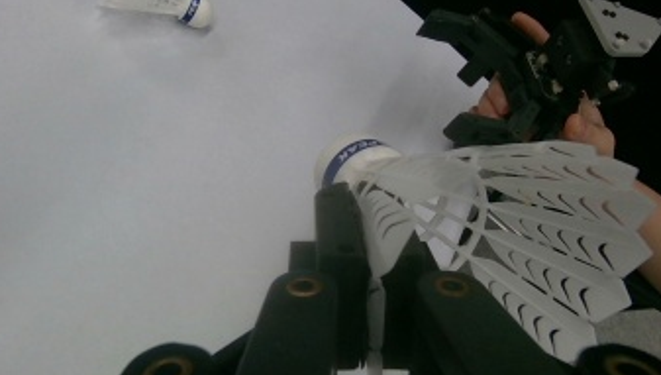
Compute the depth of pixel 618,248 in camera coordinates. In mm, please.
128 millimetres
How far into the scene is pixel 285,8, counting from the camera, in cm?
40.3 centimetres
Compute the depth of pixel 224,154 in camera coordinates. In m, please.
0.311 metres
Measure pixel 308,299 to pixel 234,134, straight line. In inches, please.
10.5 inches
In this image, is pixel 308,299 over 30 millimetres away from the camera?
yes
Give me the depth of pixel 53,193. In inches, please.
9.6 inches
